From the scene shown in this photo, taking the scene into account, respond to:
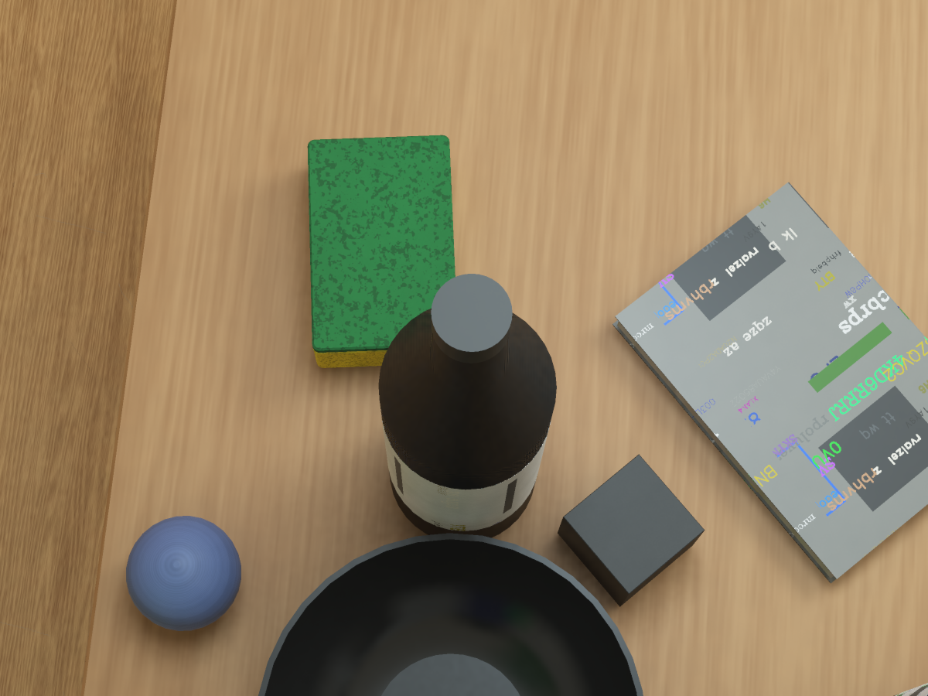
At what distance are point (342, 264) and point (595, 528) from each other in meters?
0.188

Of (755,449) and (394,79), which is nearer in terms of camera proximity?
(755,449)

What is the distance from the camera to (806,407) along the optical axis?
1001mm

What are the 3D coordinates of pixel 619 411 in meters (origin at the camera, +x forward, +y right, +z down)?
(1.016, 0.082, 0.033)

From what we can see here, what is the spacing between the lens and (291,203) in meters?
1.043

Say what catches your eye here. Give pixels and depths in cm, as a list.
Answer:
- sponge (376,240): 99.8 cm
- ball (183,573): 93.5 cm

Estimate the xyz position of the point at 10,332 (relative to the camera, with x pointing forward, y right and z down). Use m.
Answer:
(1.646, -0.385, -0.013)

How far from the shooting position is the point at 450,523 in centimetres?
94.2

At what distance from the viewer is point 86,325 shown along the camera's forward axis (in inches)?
64.90

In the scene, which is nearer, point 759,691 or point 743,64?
point 759,691

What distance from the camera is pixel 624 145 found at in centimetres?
105.4

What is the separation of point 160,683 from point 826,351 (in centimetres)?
38.1

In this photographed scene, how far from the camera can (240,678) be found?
97.9 centimetres

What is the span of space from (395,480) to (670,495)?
0.136 metres

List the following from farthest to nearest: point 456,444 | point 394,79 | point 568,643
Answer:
point 394,79, point 568,643, point 456,444

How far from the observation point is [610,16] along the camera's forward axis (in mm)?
1073

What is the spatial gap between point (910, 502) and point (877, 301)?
0.352 ft

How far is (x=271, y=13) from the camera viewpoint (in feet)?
3.515
